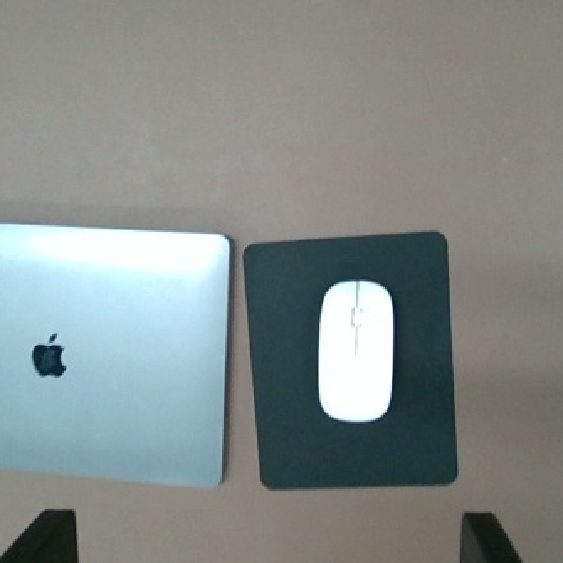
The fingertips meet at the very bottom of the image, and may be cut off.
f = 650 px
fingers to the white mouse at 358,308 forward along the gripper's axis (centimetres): 35.1
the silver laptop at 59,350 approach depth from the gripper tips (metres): 0.382
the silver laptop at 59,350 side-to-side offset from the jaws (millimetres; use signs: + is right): -201
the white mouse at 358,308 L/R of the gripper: right
